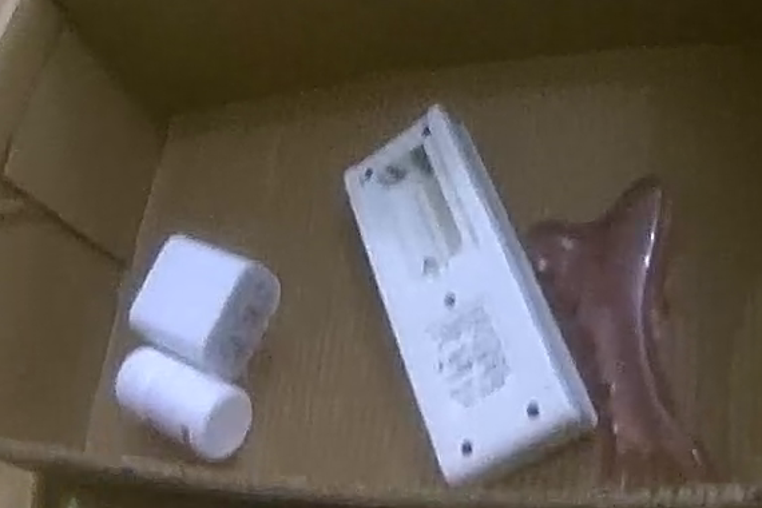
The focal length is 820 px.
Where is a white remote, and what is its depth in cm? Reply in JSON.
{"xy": [465, 309], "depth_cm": 25.0}
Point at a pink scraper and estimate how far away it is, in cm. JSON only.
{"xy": [619, 296], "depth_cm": 24.9}
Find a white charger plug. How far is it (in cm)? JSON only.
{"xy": [201, 298], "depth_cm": 28.3}
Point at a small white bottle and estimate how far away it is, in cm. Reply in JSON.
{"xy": [181, 403], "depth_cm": 26.9}
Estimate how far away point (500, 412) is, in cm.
23.3
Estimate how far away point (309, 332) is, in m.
0.292
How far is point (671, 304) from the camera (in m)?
0.248
